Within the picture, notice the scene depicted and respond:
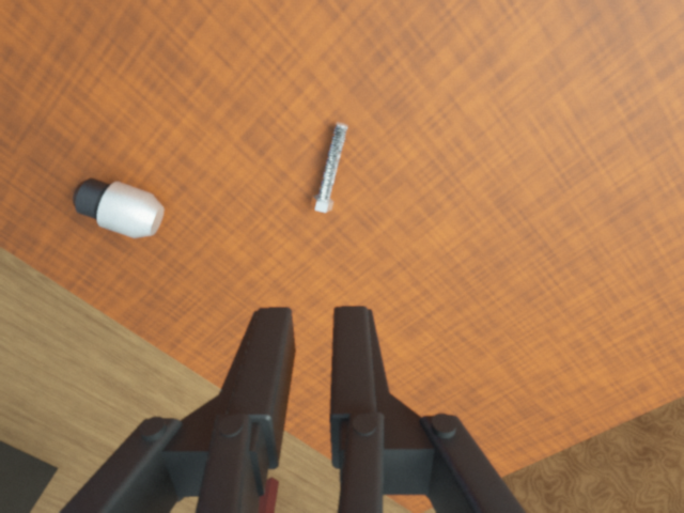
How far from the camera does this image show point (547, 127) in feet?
0.61

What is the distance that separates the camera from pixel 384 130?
18.9 centimetres

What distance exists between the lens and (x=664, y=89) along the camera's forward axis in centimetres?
17.8

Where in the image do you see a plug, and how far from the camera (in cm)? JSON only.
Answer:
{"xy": [119, 207], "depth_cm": 18.8}

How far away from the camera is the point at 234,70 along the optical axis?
6.96 inches

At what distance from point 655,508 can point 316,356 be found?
1.425ft

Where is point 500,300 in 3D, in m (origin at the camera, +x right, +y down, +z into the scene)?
(0.093, 0.026, 0.238)

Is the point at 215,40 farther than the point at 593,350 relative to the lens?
No

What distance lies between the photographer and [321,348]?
10.22 inches

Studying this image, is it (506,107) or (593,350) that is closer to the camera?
(506,107)

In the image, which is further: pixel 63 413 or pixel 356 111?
pixel 63 413

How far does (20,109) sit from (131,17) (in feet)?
0.23

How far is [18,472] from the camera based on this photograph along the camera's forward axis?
5.991 ft

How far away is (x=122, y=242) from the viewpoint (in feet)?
0.73

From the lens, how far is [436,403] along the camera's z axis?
28.4 centimetres

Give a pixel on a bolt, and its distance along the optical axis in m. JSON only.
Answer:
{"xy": [330, 170], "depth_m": 0.192}

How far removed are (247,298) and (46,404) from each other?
6.534ft

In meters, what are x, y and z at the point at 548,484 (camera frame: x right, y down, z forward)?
(0.263, 0.290, 0.516)

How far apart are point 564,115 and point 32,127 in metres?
0.25
